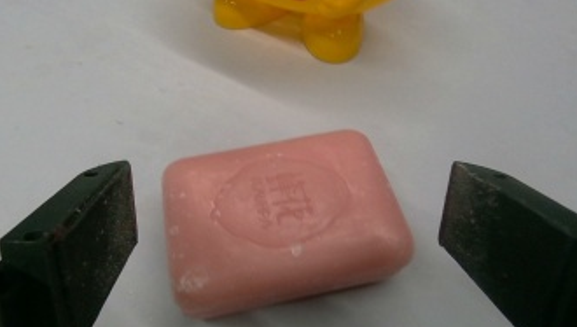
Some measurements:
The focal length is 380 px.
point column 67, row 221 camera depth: 6.5 cm.
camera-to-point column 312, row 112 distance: 18.3 cm.
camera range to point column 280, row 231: 11.7 cm.
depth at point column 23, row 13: 22.2 cm.
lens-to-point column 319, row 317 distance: 13.1 cm.
